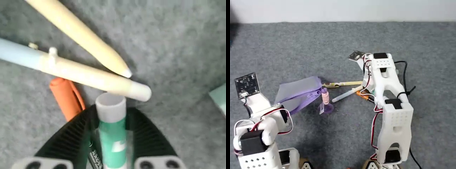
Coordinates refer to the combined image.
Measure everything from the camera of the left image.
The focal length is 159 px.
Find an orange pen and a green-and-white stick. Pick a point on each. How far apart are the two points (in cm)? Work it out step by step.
Orange pen: pixel (67, 98), depth ≈ 11.4 cm
Green-and-white stick: pixel (111, 140), depth ≈ 11.7 cm
Offset in the image plane ≈ 4.4 cm
Depth offset = 11.7 - 11.4 = 0.3 cm
Total distance = √(offset in the image plane² + depth offset²) = √(4.4² + 0.3²) = 4.4 cm
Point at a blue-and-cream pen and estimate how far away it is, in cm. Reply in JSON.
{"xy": [81, 72], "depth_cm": 10.4}
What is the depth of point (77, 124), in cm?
10.0
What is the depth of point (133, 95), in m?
0.111
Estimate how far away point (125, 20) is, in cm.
9.8
